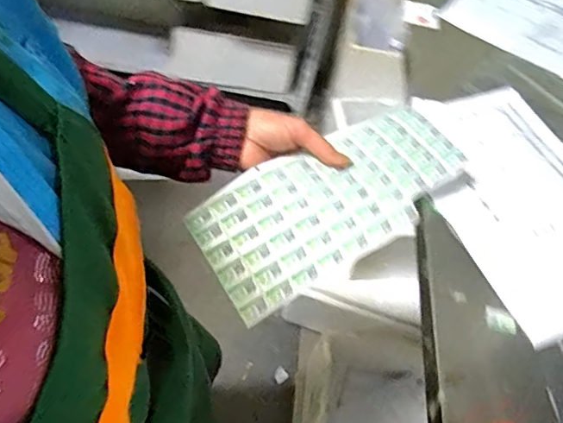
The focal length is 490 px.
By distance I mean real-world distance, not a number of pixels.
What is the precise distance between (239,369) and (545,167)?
106.9 centimetres

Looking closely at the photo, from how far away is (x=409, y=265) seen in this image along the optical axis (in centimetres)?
112.0

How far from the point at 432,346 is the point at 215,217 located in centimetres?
22.8

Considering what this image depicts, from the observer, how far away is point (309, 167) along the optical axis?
0.505 m

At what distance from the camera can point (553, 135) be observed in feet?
1.988

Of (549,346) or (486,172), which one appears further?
(486,172)

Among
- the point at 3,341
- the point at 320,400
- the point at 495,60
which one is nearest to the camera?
the point at 3,341

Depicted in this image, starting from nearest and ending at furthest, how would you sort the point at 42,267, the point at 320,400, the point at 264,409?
the point at 42,267, the point at 320,400, the point at 264,409

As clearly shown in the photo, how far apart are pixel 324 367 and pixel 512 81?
0.690 metres

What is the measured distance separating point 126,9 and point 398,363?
4.783 ft

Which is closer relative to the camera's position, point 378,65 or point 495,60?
point 495,60

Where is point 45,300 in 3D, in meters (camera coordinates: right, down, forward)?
(-0.118, 0.045, 0.245)

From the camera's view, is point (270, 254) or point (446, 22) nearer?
point (270, 254)

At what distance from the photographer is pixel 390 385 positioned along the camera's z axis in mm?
1215

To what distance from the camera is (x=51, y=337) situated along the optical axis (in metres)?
0.238

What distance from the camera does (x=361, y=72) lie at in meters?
1.402

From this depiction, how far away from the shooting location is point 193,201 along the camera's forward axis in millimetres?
1471

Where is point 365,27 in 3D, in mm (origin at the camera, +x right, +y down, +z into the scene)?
(260, -573, 1546)

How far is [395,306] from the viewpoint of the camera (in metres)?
1.157

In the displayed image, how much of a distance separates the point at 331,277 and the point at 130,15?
120.2 centimetres

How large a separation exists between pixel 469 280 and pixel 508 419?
128mm

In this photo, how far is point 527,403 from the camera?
40.8 centimetres

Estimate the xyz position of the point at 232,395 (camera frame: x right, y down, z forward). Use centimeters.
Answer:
(-13.5, 50.5, 135.4)
